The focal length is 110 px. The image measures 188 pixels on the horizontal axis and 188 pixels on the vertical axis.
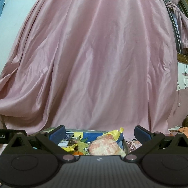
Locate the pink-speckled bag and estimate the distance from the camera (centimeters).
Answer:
[104,147], 22.6 centimeters

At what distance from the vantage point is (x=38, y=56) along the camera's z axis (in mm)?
506

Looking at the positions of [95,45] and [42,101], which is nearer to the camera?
[42,101]

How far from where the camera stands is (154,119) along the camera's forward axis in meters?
0.545

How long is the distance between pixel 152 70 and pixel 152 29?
31.1cm

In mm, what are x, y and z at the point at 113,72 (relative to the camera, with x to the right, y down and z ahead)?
(92, -109, 514)

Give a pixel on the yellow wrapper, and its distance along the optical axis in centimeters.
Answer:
(115, 132), 45.3 centimeters

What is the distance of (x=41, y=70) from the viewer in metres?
0.493

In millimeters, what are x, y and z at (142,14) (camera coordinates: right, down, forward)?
(346, -604, 572)

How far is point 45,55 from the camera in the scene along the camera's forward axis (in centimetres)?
51.6

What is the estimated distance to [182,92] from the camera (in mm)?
623

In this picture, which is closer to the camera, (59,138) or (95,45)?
(59,138)

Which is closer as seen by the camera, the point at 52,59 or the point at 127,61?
the point at 52,59

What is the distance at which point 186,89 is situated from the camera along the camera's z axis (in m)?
0.624

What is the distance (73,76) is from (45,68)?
0.525 ft

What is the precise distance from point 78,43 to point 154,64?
1.566ft

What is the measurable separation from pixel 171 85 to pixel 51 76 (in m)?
0.652

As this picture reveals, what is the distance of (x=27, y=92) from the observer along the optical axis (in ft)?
1.269

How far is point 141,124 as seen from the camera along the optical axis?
0.584 meters
